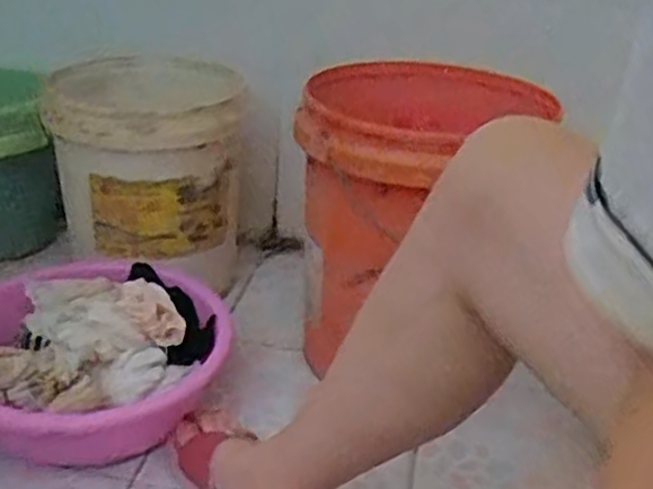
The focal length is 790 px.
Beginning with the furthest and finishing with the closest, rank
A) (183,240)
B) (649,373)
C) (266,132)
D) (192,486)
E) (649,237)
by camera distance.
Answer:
1. (266,132)
2. (183,240)
3. (192,486)
4. (649,373)
5. (649,237)

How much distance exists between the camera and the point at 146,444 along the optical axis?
2.830ft

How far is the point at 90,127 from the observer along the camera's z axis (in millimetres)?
960

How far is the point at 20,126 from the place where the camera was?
3.579 ft

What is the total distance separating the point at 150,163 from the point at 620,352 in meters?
0.691

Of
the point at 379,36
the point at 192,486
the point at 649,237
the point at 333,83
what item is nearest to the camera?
the point at 649,237

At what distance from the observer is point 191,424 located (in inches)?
34.57

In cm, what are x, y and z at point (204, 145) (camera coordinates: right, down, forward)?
(-16.4, -13.3, 105.2)

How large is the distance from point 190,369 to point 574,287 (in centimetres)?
53.4

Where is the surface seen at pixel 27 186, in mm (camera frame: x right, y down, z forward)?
(-461, -90, 1194)

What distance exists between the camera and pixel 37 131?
1099mm

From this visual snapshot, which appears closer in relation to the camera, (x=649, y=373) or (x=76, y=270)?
(x=649, y=373)

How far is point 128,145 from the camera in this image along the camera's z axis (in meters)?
0.988

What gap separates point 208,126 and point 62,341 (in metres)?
0.356

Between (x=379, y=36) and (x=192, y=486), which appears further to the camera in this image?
(x=379, y=36)

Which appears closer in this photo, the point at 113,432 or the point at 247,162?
the point at 113,432

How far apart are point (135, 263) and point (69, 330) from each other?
0.194 metres

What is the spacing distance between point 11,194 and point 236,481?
662mm

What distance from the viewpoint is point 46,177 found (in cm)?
120.0

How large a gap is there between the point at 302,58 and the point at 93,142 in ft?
1.303

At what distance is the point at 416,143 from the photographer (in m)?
0.845

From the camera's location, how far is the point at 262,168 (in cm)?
122.6

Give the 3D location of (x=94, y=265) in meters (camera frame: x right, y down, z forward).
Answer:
(-0.312, 0.028, 1.045)
